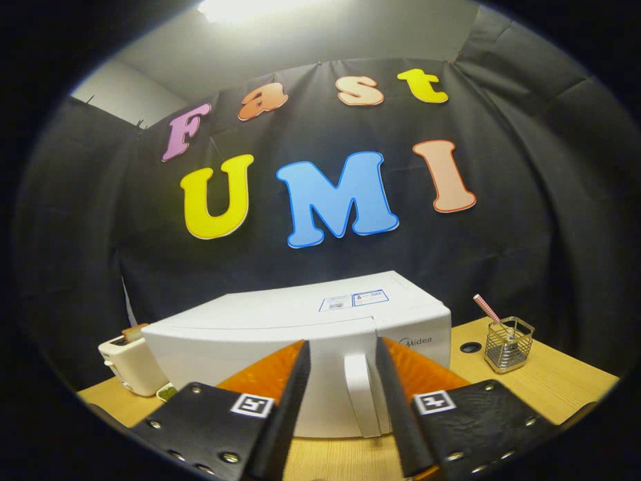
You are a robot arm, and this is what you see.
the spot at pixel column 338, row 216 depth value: 64 centimeters
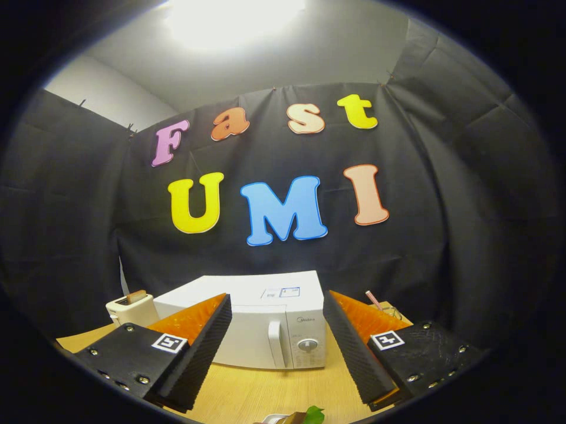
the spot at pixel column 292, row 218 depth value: 77 centimeters
